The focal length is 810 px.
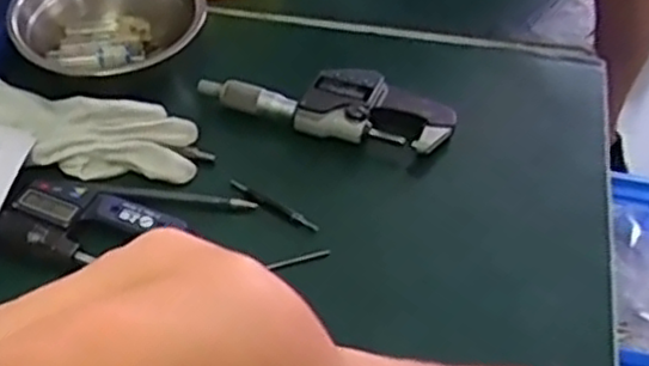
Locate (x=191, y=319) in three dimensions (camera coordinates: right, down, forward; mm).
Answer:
(-20, 21, 122)

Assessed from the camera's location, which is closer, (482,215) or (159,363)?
(159,363)

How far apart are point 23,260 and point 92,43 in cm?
16.8

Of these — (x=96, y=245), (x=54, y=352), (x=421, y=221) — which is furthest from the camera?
(x=421, y=221)

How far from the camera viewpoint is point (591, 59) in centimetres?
58.7

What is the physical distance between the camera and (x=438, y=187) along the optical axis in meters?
0.505

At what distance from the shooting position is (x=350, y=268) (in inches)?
18.38

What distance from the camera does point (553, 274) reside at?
475mm

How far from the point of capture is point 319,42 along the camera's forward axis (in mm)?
600

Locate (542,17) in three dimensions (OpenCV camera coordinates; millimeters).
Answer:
(149, -115, 627)

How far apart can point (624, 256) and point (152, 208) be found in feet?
2.329

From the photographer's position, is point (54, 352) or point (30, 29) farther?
point (30, 29)

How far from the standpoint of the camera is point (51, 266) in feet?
1.429

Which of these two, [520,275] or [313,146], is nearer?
[520,275]

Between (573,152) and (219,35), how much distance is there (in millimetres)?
259

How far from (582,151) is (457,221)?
0.098 m

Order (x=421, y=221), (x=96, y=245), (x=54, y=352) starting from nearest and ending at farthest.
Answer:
(x=54, y=352) < (x=96, y=245) < (x=421, y=221)

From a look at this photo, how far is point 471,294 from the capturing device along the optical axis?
465mm

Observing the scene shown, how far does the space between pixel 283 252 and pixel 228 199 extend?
0.153 feet

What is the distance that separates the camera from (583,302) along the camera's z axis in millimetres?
465

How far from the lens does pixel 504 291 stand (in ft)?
1.537

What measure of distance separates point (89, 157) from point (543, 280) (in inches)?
10.64

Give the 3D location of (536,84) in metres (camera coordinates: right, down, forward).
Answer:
(0.135, -0.063, 0.577)
